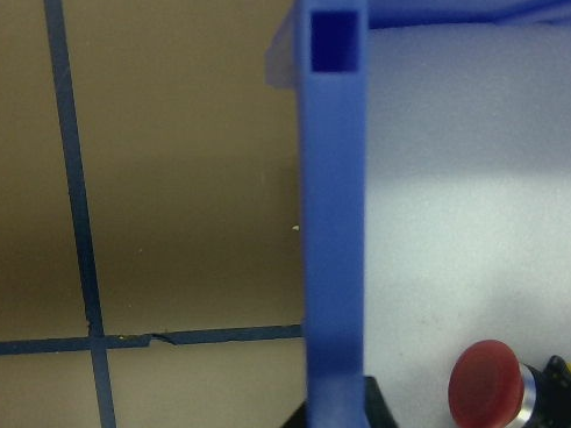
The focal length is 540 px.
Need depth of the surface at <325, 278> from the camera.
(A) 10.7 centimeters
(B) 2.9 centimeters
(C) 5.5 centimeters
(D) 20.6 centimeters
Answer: (A) 10.7 centimeters
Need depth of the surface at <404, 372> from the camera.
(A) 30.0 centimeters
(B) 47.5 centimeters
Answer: (A) 30.0 centimeters
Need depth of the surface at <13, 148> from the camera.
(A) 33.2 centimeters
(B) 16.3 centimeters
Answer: (A) 33.2 centimeters
